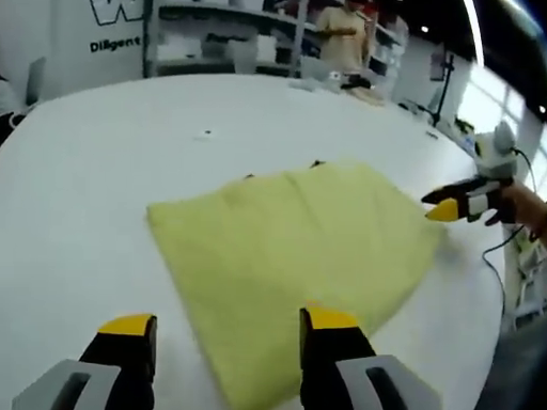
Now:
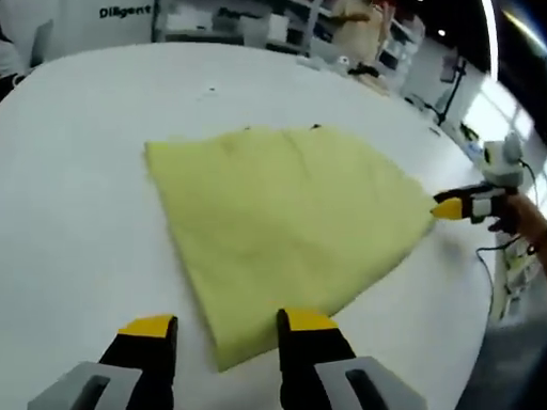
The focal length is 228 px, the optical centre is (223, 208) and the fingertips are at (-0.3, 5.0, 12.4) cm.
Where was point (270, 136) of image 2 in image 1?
[273, 181]
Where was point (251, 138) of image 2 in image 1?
[254, 186]
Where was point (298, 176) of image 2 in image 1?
[302, 227]
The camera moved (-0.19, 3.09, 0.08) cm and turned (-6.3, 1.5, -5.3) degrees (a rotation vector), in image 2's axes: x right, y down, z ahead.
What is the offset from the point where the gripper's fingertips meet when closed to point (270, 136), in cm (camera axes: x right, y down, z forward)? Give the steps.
In image 1: (273, 181)
Lens distortion: too large to triangulate
Estimated depth ≈ 25.3 cm
Right of the camera ≈ 5.5 cm
Down from the camera ≈ -8.5 cm
From the fingertips = (right, down, depth) - fingertips = (5.5, -8.5, 25.3) - (-0.3, 5.0, 12.4) = (5.8, -13.5, 12.9) cm
Between the fingers? no
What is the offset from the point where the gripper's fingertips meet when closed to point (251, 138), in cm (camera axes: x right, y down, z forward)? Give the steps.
In image 1: (254, 186)
Lens distortion: too large to triangulate
Estimated depth ≈ 24.6 cm
Right of the camera ≈ 3.1 cm
Down from the camera ≈ -8.0 cm
From the fingertips = (right, down, depth) - fingertips = (3.1, -8.0, 24.6) - (-0.3, 5.0, 12.4) = (3.4, -13.0, 12.2) cm
Between the fingers? no
